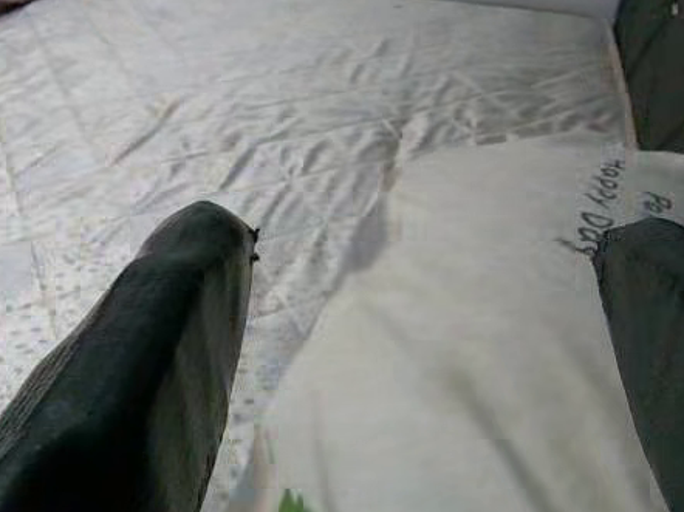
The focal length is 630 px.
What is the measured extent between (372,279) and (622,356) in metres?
0.343

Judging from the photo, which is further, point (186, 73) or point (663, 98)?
point (186, 73)

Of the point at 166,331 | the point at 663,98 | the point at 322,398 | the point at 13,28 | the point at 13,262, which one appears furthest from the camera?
the point at 13,28

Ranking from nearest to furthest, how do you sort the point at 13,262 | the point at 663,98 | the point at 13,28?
the point at 13,262, the point at 663,98, the point at 13,28

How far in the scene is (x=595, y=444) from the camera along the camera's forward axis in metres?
0.307

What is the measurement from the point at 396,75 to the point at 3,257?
626mm

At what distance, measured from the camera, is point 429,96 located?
3.124 feet

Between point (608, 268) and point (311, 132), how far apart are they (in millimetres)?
789

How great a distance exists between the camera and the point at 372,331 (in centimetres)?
39.2

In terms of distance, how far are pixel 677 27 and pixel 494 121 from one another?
265mm

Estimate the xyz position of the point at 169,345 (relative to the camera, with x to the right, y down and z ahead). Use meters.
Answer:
(-0.018, 0.009, 0.067)

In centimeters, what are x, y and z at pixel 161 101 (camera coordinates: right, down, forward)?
(-26.2, -22.6, 92.2)

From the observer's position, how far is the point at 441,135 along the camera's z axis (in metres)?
0.866

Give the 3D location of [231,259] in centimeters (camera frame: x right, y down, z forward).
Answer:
(-1.6, 0.0, 9.2)

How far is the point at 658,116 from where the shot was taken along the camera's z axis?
31.04 inches

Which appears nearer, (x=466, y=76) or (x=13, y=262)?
(x=13, y=262)

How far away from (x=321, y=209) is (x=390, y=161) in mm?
137

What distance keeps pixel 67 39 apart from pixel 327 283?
2.448 feet

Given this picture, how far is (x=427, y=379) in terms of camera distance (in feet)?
1.137

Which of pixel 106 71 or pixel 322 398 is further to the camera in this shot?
pixel 106 71

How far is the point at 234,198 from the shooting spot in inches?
29.44

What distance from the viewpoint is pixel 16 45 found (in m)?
1.054

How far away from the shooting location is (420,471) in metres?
0.310
